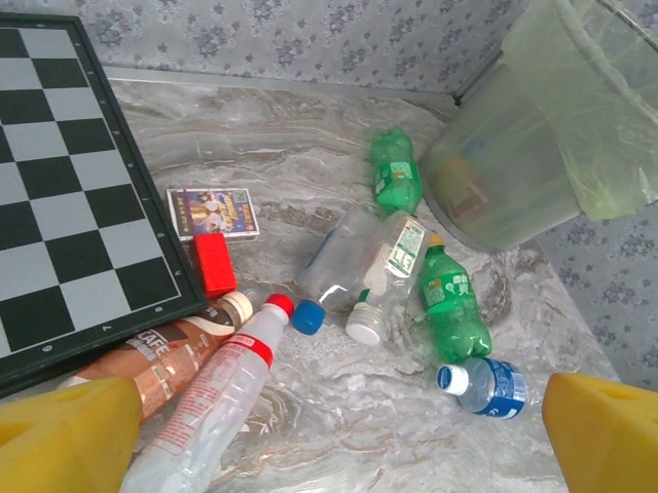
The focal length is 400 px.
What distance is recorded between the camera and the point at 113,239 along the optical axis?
343 millimetres

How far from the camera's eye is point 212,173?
0.47m

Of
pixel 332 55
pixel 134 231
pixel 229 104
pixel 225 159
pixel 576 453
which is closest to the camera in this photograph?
pixel 576 453

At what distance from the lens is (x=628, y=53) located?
54.7 cm

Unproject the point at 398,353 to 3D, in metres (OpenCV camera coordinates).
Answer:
(0.075, 0.124, 0.467)

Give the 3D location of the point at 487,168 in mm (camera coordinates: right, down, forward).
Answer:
(197, -100, 515)

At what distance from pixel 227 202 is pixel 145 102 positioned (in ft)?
0.55

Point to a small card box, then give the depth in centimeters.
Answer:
(213, 213), 42.4 centimeters

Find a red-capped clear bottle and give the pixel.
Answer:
(221, 395)

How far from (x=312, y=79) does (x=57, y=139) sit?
40.2 cm

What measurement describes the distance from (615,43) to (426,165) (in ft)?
0.98

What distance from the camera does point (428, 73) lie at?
0.75 metres

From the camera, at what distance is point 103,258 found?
1.091 ft

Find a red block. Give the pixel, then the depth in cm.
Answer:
[214, 262], 38.7 cm

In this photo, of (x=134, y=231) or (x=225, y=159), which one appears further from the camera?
(x=225, y=159)

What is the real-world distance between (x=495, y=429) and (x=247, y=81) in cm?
56.3

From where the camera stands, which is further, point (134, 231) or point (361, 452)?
point (361, 452)

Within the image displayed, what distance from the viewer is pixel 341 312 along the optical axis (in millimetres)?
450

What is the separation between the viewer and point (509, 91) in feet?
1.55

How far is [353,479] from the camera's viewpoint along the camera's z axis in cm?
38.0
